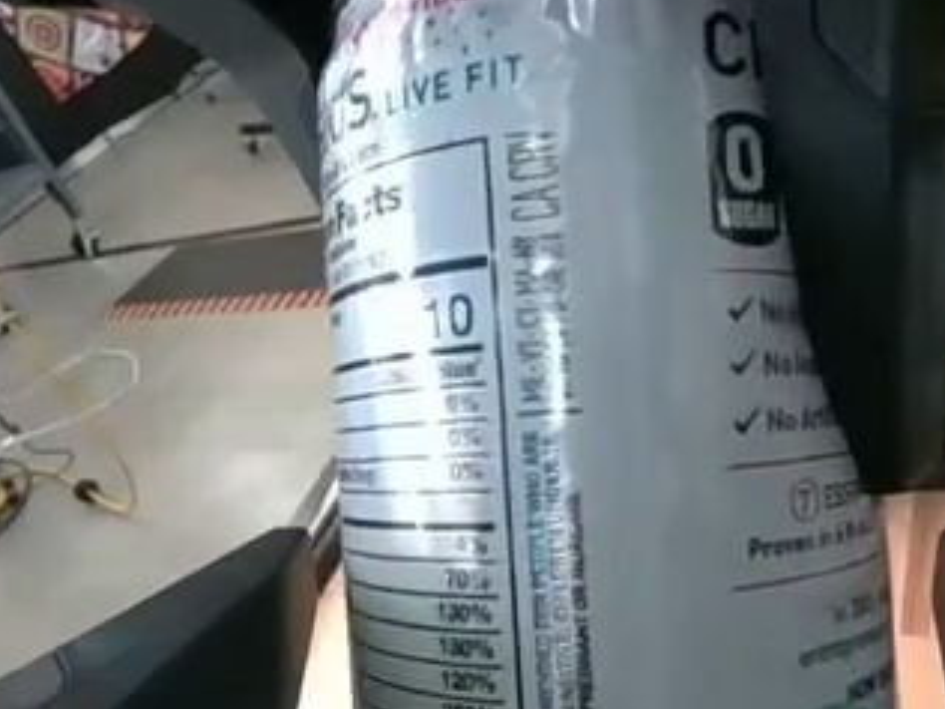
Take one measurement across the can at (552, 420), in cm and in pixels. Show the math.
True span ≈ 4.6 cm
Edges: (338, 435), (827, 402)
Span in the image = √((827 − 338)² + (435 − 402)²) = 490 px
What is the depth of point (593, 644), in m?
0.08
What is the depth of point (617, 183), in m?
0.08
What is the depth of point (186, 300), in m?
3.40
